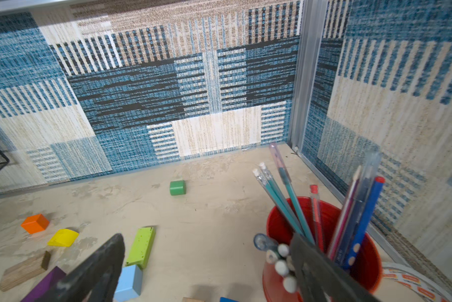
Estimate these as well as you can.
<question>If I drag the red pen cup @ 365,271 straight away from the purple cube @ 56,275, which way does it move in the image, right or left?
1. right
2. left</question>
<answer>1. right</answer>
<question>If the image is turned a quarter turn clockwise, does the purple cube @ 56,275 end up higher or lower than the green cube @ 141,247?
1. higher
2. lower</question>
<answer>1. higher</answer>
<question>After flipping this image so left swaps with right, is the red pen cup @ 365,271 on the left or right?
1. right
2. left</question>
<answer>2. left</answer>
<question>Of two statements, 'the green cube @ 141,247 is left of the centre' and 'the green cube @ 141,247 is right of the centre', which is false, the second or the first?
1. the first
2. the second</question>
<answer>2. the second</answer>
